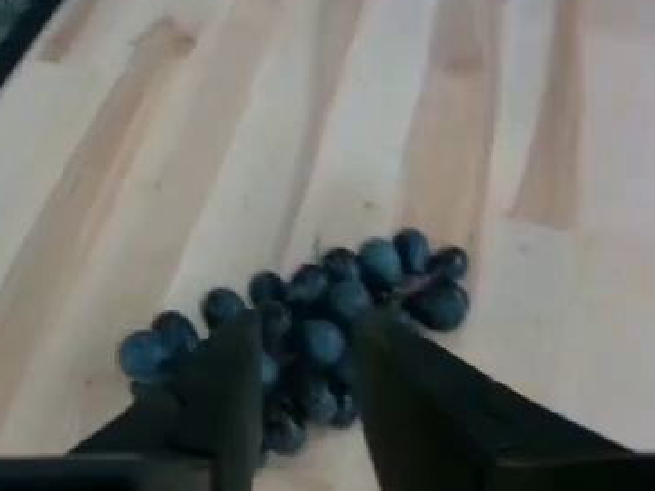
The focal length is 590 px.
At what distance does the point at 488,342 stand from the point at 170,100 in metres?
0.206

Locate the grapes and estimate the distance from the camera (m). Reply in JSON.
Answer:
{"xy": [302, 352], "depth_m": 0.213}

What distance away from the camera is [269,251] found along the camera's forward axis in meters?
0.274

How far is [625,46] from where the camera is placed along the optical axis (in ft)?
1.189

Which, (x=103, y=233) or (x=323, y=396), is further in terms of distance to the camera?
(x=103, y=233)

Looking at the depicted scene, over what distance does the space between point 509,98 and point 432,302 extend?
5.91 inches

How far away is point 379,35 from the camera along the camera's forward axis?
356mm

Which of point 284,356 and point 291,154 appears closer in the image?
point 284,356

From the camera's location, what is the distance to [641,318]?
0.271m

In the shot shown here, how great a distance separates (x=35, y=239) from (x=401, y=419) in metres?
0.240

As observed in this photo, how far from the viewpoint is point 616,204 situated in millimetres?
302

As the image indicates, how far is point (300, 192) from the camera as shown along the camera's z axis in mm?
293

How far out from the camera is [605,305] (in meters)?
0.273

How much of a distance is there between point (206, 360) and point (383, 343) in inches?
1.05

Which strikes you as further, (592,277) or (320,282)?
(592,277)

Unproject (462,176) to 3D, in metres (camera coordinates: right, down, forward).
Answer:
(0.067, -0.035, 0.305)

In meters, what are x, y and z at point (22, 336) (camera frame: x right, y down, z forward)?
(-0.133, 0.040, 0.243)

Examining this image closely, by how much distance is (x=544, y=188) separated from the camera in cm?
30.4
